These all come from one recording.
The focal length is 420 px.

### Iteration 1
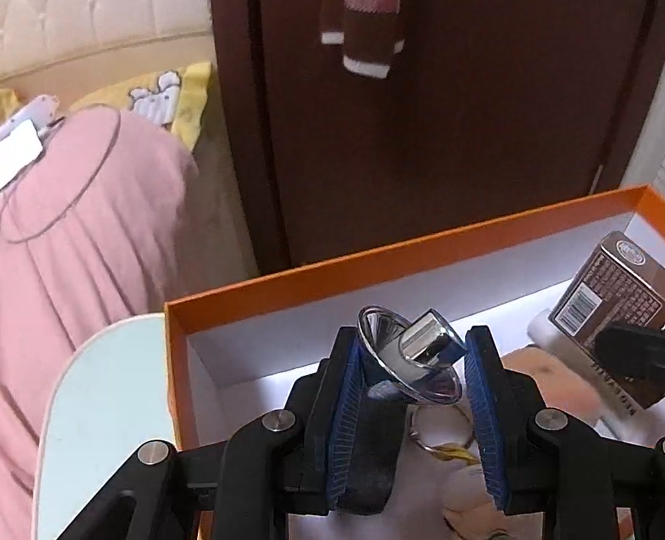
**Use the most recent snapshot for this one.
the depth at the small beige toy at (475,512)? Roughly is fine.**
Approximately 5 inches.


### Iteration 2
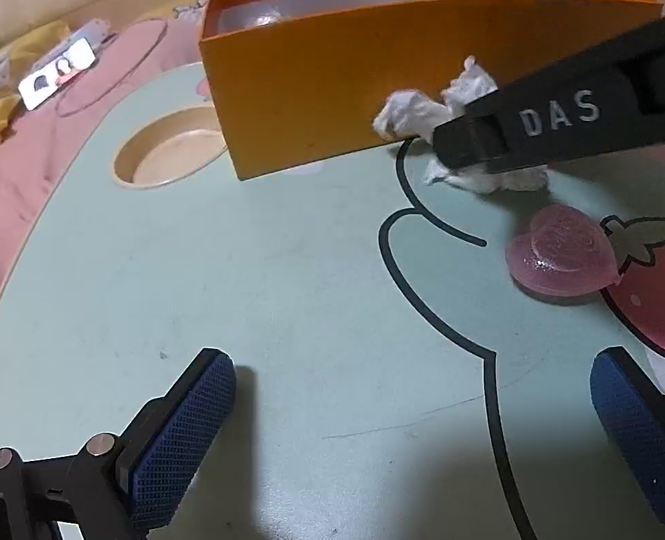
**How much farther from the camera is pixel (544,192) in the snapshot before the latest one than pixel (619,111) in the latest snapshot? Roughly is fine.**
29 inches.

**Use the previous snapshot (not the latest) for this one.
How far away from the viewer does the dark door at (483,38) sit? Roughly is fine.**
Approximately 22 inches.

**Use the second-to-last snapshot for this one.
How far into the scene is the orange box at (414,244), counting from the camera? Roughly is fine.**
Approximately 6 inches.

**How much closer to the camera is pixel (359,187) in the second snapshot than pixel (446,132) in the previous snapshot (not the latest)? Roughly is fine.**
20 inches.

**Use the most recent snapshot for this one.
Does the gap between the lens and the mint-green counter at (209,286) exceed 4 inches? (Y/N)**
Y.

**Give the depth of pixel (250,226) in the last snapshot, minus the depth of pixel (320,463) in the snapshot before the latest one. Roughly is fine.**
3 inches.

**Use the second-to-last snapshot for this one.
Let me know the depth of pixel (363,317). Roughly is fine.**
Approximately 5 inches.

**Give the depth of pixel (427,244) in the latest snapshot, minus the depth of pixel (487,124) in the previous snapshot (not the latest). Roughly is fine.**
-21 inches.

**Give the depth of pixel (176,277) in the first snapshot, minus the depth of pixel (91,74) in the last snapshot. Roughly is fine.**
-4 inches.

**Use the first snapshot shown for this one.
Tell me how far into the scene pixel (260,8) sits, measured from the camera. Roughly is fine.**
Approximately 21 inches.

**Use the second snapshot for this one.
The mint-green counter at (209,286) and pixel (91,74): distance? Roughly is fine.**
Approximately 25 inches.

